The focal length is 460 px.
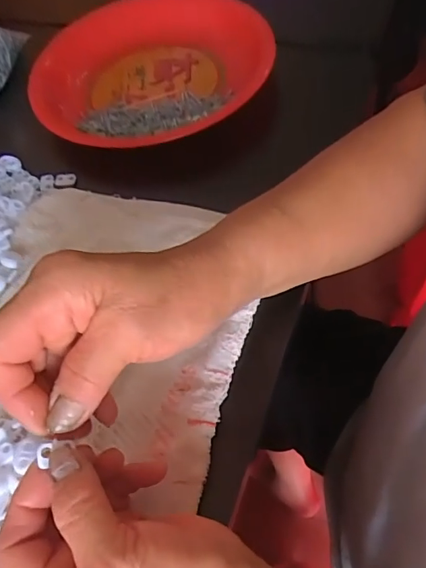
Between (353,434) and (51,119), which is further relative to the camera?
(51,119)

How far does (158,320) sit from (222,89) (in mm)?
348

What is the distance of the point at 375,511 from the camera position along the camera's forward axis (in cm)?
26.6

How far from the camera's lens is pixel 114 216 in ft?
1.32

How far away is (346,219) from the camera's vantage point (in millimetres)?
288

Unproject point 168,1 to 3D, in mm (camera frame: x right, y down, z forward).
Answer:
(-42, -284, 574)

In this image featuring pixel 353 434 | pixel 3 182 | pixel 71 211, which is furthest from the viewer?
pixel 3 182

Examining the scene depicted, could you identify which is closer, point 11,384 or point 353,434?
point 11,384

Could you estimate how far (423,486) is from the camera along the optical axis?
22.4cm

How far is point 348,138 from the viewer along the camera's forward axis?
0.33 metres

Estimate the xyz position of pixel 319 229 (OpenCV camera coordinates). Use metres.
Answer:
(0.063, -0.029, 0.277)

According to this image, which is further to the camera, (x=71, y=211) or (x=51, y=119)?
(x=51, y=119)

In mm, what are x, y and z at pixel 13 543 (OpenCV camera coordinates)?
(-89, 116, 193)

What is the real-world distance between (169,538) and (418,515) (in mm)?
136

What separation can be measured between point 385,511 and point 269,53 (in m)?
0.41

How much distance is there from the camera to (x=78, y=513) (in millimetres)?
185

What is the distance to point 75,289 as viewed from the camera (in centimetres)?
20.2

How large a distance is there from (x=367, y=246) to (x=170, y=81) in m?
0.29

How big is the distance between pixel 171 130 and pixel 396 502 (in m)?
0.35

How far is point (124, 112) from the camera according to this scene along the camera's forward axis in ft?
1.58

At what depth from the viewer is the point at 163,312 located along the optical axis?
211 millimetres

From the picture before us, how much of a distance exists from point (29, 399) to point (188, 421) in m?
0.10

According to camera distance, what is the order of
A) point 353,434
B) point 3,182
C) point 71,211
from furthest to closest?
point 3,182 → point 71,211 → point 353,434
